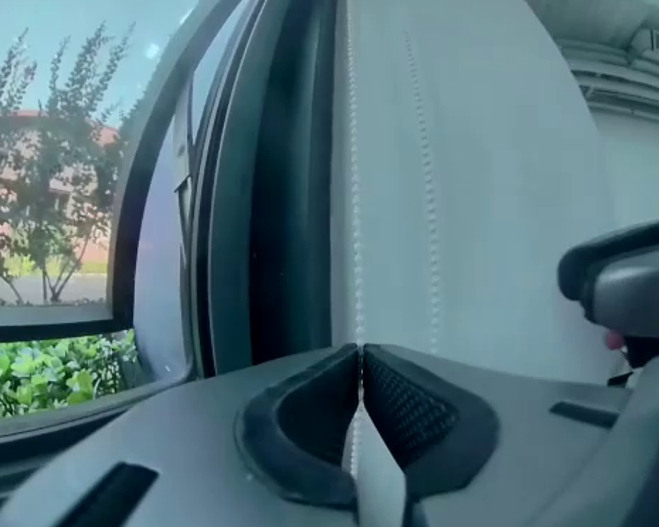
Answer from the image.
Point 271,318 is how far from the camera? It's roughly 0.158 m from the lens.
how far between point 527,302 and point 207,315 About 0.211 m apart.
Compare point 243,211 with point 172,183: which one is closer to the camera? I'd say point 243,211.
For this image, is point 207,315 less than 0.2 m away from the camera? Yes
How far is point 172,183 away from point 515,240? Close to 0.306 m.
